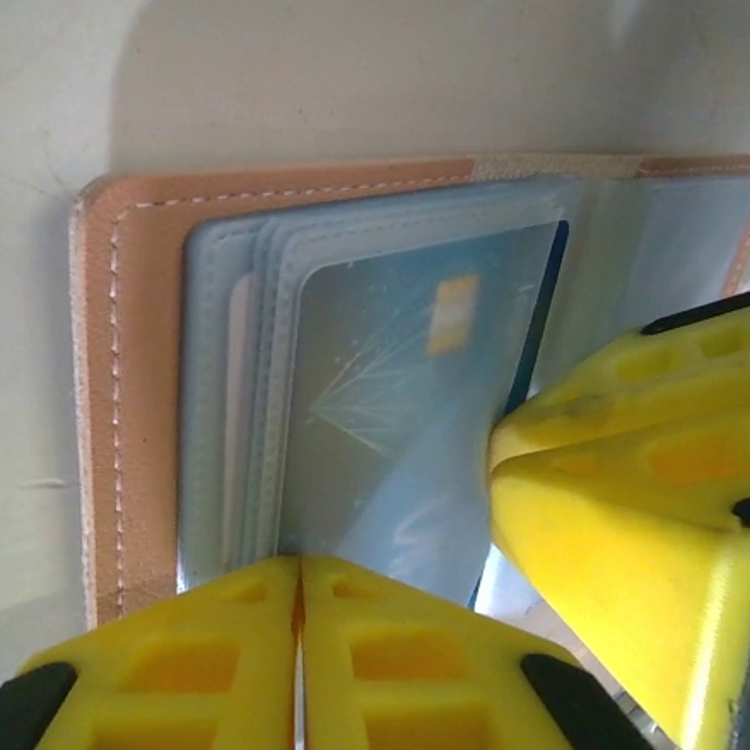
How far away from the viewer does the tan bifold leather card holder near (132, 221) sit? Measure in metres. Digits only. 0.069
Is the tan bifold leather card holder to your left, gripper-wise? Yes.
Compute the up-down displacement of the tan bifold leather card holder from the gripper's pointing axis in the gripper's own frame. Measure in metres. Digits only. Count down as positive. -0.053
